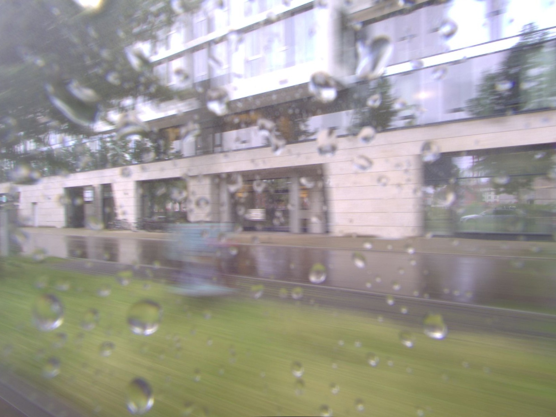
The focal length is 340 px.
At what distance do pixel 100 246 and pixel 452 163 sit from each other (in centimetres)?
2747

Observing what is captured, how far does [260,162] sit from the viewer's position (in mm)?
19643

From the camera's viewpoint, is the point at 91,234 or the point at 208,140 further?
the point at 91,234

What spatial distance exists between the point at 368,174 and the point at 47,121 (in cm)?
1244

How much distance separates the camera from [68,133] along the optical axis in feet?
29.2

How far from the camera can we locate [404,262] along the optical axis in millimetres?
14959

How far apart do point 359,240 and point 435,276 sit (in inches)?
304

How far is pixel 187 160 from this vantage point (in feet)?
75.9

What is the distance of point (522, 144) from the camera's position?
12.5 metres

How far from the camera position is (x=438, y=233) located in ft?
47.9

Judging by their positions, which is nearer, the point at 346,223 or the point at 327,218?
the point at 346,223

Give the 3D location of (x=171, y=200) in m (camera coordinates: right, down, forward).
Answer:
(-7.77, -0.56, 25.35)

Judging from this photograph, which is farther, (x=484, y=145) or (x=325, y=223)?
(x=325, y=223)

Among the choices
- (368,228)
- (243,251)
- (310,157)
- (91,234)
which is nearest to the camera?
(243,251)

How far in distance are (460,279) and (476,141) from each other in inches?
333

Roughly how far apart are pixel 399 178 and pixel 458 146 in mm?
2654

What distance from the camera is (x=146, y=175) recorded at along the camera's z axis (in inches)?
1010

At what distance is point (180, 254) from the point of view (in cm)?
429

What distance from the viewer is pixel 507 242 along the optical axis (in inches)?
497

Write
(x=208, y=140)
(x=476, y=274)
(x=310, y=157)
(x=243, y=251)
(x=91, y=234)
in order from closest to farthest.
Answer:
(x=208, y=140) → (x=476, y=274) → (x=243, y=251) → (x=310, y=157) → (x=91, y=234)

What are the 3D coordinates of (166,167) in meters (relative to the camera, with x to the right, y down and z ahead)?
(-7.81, -2.76, 24.41)

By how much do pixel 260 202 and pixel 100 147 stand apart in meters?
15.2

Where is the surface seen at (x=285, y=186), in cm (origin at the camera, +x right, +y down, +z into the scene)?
(60, -164, 2610)
